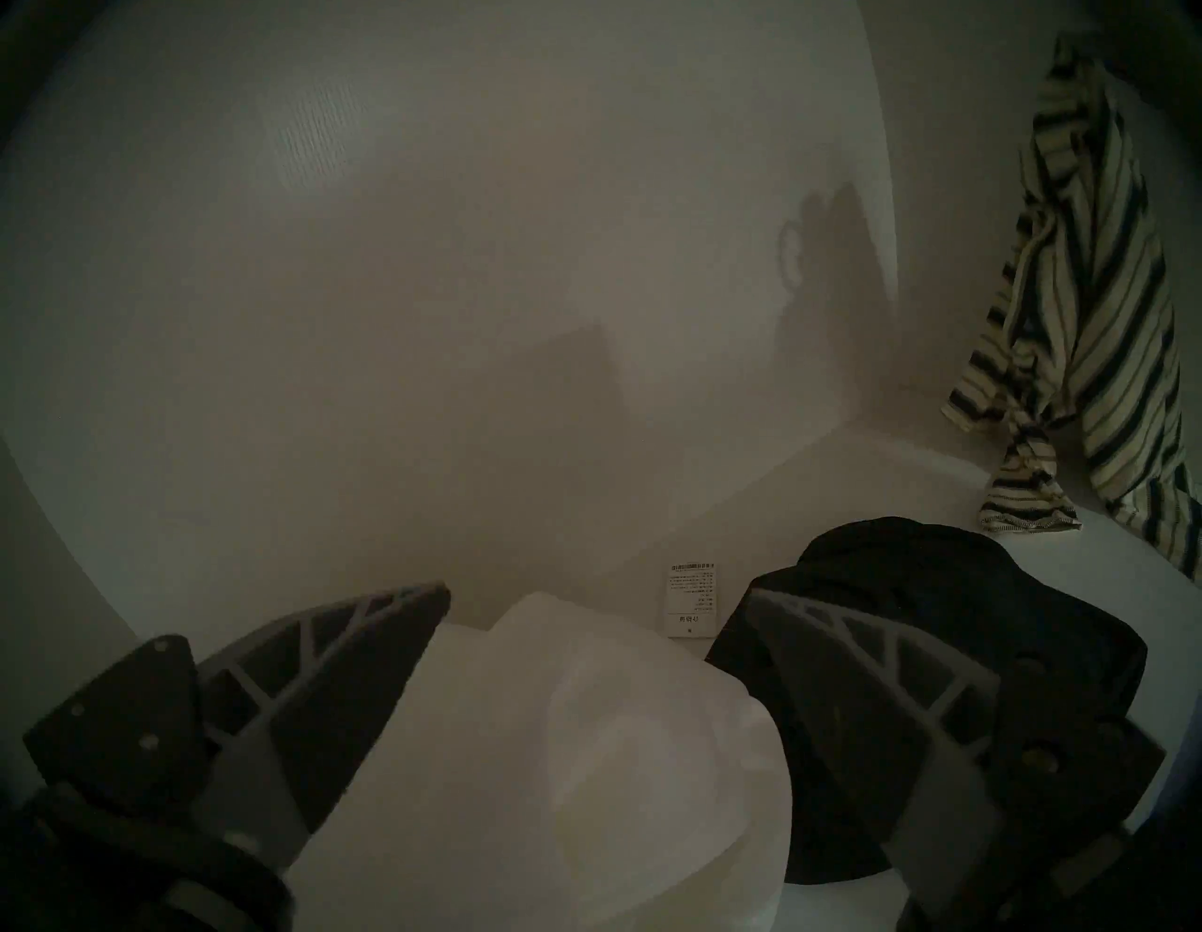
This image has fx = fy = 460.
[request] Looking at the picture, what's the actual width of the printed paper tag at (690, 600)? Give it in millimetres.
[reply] The span of the printed paper tag at (690, 600) from edge to edge is 52 mm.
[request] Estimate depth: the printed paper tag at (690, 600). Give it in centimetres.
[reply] The distance between the lens and the printed paper tag at (690, 600) is 45.6 cm.
